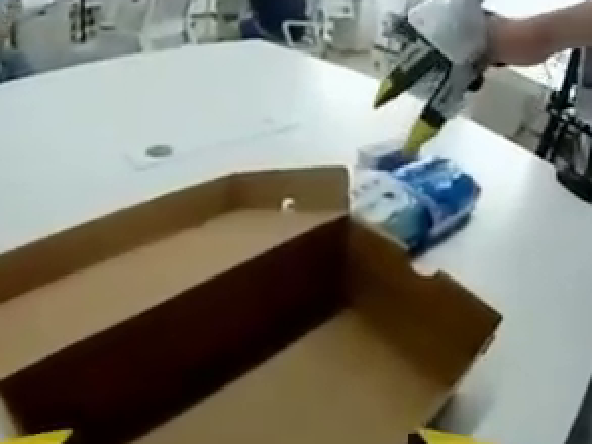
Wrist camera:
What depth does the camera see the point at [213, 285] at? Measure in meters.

0.271m from the camera.

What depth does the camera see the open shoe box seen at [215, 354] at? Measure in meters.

0.299m from the camera.

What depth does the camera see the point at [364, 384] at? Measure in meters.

0.315m from the camera.

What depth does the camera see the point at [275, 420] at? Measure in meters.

0.278m from the camera.

